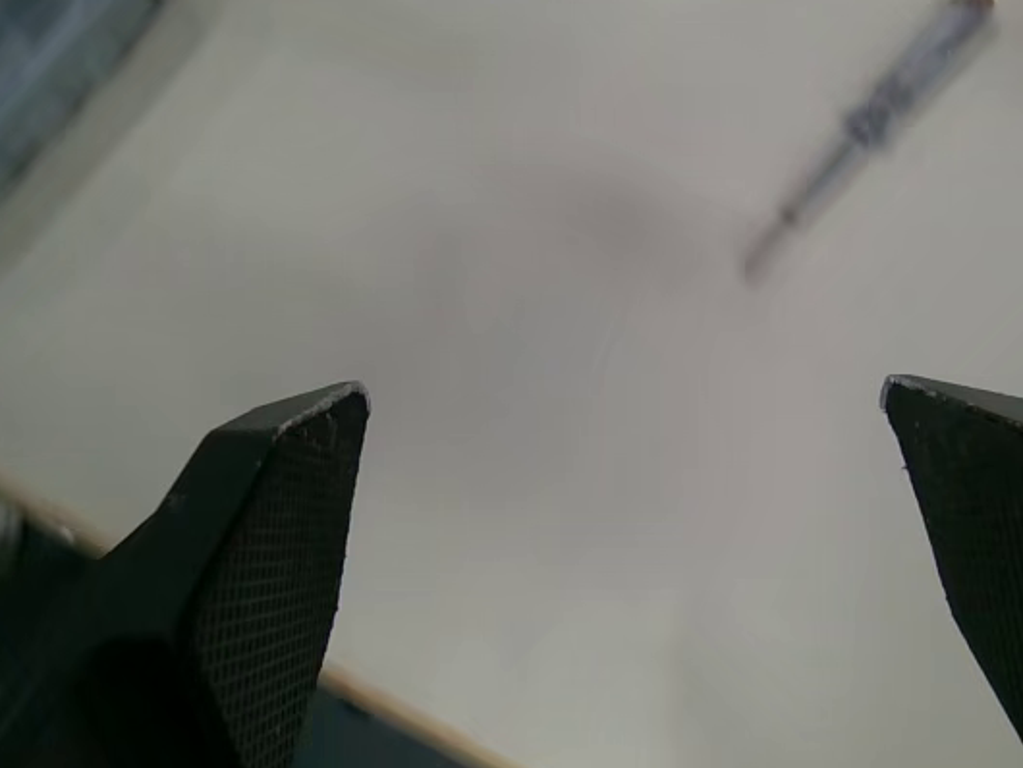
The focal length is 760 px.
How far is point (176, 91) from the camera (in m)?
0.26
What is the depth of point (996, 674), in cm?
7.8
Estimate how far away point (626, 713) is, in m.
0.19
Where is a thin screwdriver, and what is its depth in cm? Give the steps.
Pixel: (869, 122)
Edge pixels: (848, 113), (883, 146)
Apparent span = √((883 − 848)² + (146 − 113)²) = 48 px
Physical span ≈ 1.6 cm
Distance = focal length × physical span ÷ apparent span = 760 × 1.6 ÷ 48 = 25.3 cm
